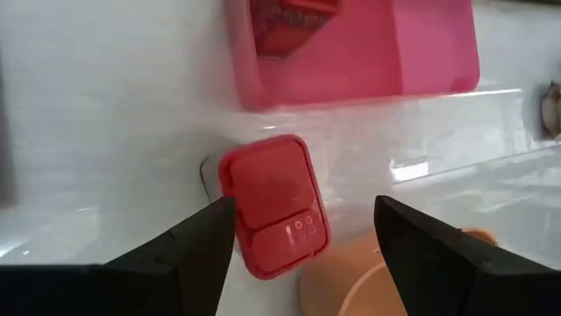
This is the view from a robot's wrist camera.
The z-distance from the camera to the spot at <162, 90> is 19.7 cm.
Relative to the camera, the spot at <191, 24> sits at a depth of 20.5 cm.
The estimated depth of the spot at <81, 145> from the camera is 17.8 cm.
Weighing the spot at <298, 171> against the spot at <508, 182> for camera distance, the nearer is the spot at <298, 171>.
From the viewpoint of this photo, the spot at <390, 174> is 27.2 cm away.
